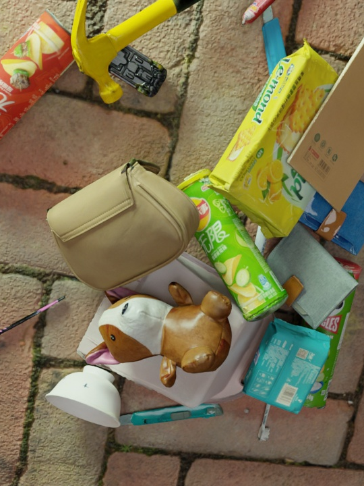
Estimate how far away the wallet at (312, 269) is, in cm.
91.8
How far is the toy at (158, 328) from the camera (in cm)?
84.9
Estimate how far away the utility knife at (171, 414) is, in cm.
99.8
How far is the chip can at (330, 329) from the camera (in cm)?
97.3
